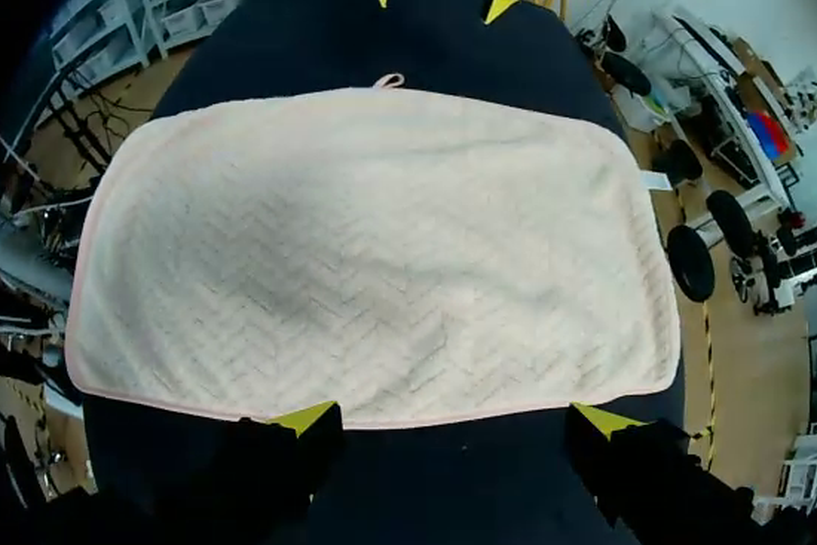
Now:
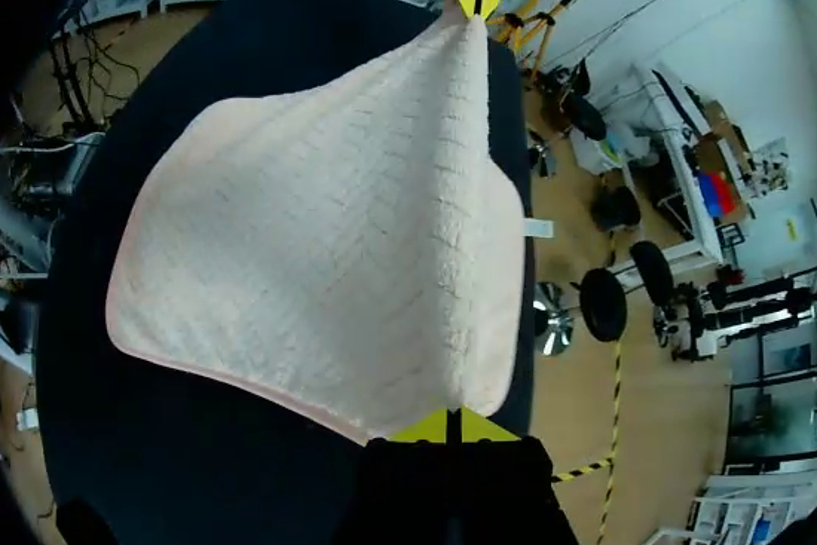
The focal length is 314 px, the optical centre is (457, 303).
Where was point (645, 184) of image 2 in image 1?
[695, 135]
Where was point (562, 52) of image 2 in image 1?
[582, 15]
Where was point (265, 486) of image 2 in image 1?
[399, 534]
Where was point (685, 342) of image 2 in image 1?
[763, 294]
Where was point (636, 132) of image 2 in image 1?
[674, 83]
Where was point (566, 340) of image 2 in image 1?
hidden
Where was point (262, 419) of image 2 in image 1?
[389, 452]
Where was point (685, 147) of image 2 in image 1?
[728, 89]
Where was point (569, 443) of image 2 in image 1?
hidden
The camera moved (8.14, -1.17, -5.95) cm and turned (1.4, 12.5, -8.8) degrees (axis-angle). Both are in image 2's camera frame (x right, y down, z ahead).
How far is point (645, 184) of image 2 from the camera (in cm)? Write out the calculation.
Match in image 1: (695, 135)
Lens distortion: too large to triangulate
Depth by eye ≈ 221.7 cm
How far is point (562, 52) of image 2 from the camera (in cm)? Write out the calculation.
Match in image 1: (582, 15)
Lens distortion: too large to triangulate
Depth by eye ≈ 151.6 cm
